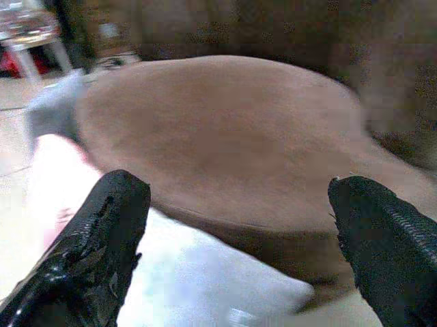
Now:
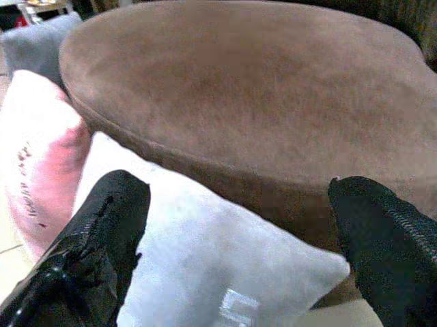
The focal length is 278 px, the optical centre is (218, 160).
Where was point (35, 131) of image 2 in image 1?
[75, 196]
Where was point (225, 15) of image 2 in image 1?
[213, 86]
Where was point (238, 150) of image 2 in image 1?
[234, 212]
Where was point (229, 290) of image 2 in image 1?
[232, 309]
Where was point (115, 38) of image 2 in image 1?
[128, 113]
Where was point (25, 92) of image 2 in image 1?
[54, 157]
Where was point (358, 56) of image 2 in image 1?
[313, 126]
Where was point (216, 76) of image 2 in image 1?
[213, 153]
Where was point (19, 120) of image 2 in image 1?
[57, 185]
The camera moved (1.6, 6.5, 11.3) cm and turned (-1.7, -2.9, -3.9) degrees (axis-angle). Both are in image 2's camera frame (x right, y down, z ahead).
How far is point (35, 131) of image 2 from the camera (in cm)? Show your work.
In image 1: (75, 196)
Lens distortion: small
Without the rotation = (75, 196) rotated by (1.7, 2.9, 3.9) degrees = (91, 178)
Parallax in x = 91 - 35 = 56 px
Pixels from centre = 91 - 218 = -127 px
Depth = (focal length * move right - pixels from centre * move ahead) / parallax = (278 * 1.6 - (-127) * 11.3) / 56 = (444.8 - (-1435.1)) / 56 = 1879.9 / 56 = 33.6 cm
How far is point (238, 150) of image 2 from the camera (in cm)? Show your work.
In image 1: (234, 212)
Lens distortion: small
Without the rotation = (234, 212) rotated by (1.7, 2.9, 3.9) degrees = (245, 205)
Parallax in y = 205 - 150 = 55 px
Pixels from centre = 205 - 160 = 45 px
Depth = (focal length * move down - pixels from centre * move ahead) / parallax = (278 * 6.5 - 45 * 11.3) / 55 = (1807 - 508.5) / 55 = 1298.5 / 55 = 23.6 cm
